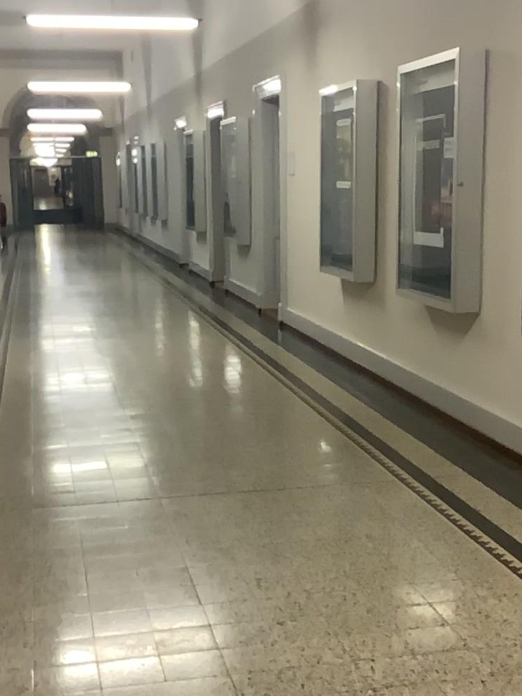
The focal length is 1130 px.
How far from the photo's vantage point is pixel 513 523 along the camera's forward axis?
16.0 ft

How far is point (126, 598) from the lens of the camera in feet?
13.5

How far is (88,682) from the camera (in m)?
3.44

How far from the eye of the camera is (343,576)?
432 centimetres

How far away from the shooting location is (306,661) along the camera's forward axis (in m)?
3.57
